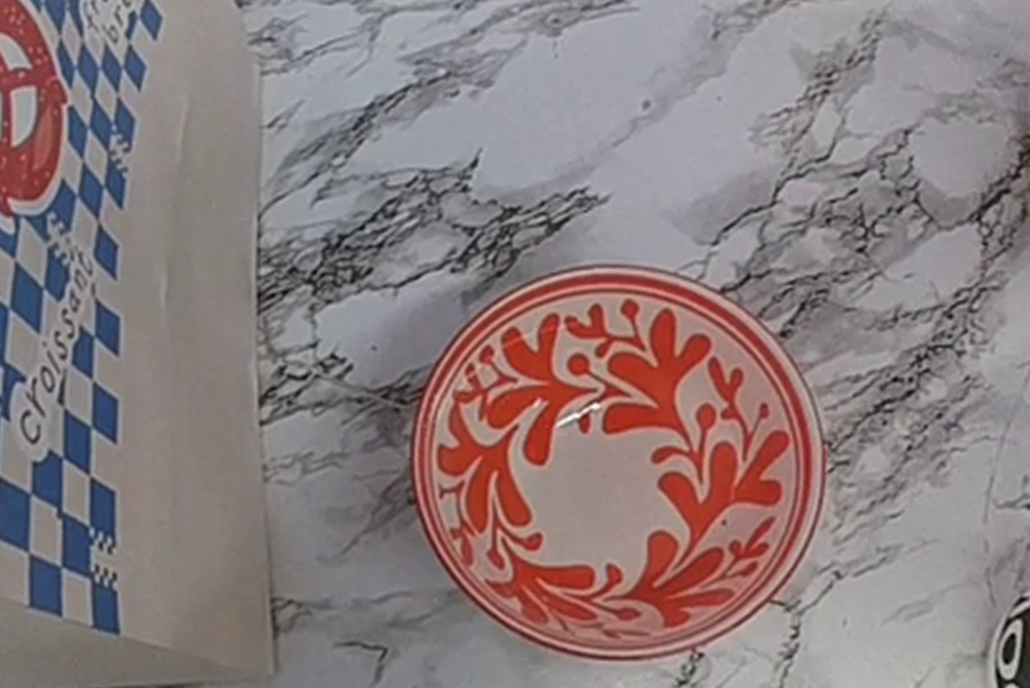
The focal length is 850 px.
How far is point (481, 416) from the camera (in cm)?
26.0
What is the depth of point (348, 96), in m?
0.368
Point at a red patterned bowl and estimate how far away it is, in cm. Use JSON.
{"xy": [621, 444], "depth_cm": 27.3}
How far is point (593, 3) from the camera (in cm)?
38.3
